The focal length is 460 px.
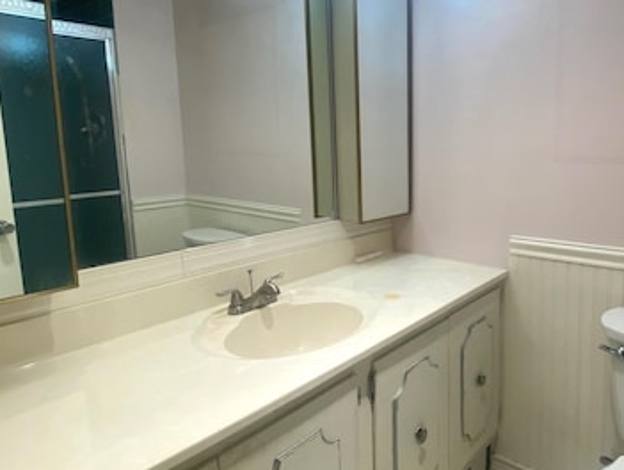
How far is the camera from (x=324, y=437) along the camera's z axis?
3.52ft

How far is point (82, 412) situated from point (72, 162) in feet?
1.98

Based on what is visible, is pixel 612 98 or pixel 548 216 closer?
pixel 612 98

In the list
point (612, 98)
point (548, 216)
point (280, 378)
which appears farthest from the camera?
point (548, 216)

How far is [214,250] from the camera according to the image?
4.93 feet

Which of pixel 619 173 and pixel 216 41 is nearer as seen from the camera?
pixel 619 173

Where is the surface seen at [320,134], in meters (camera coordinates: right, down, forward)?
(0.05, -0.40, 1.79)

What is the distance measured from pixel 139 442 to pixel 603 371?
138cm

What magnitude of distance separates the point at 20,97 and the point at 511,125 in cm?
138

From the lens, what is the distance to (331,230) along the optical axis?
1812 mm

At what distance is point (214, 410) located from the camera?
3.01ft

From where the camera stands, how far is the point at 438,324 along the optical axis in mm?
1373

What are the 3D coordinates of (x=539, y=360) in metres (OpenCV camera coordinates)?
(0.85, 0.46, 1.58)

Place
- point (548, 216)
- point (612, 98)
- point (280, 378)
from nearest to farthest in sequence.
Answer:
point (280, 378), point (612, 98), point (548, 216)

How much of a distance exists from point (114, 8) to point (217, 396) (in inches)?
41.3

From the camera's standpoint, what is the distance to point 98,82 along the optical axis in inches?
51.1

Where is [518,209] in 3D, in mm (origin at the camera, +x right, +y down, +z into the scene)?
(761, -94, 1551)

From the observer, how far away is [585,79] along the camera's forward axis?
4.25 ft

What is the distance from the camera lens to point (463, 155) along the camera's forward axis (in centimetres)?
168

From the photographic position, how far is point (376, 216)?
5.87 feet

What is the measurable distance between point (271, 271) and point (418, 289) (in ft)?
1.65

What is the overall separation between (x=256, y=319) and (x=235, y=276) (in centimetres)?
17
